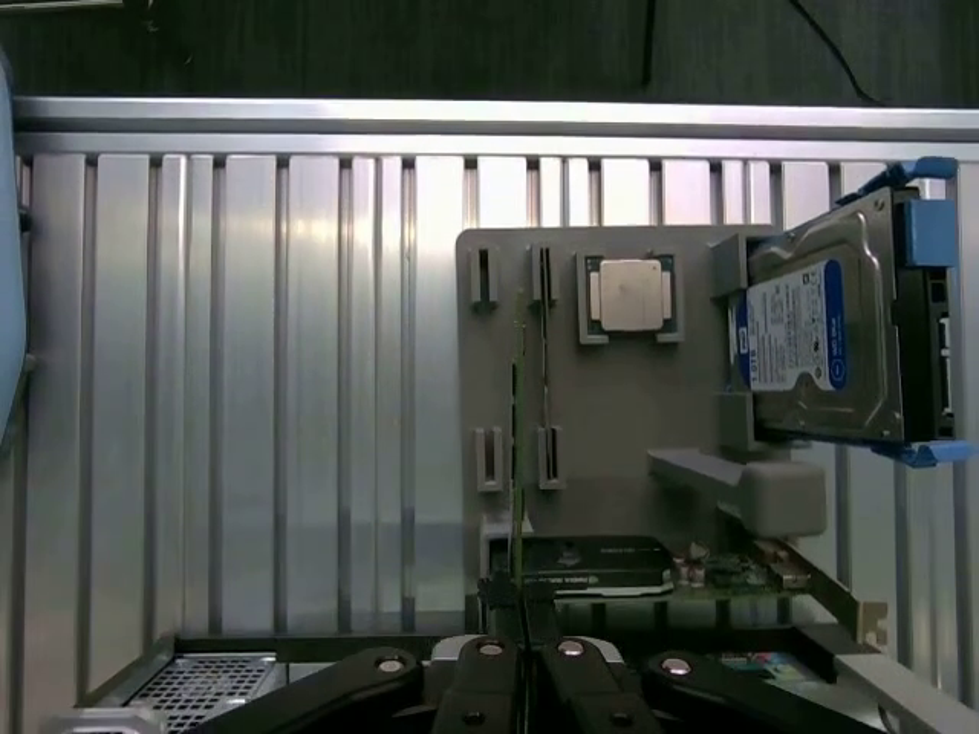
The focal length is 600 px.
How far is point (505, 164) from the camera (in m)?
0.386
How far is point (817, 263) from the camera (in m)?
0.278
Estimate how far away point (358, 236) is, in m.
0.381
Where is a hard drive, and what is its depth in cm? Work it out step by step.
Position in the image: (834, 321)
Opposite edges: (839, 209), (842, 440)
Apparent span = √((842 − 839)² + (440 − 209)²) = 231 px
Physical span ≈ 10.2 cm
Distance from the camera = focal length × physical span / apparent span = 600 × 10.2 / 231 = 26.5 cm
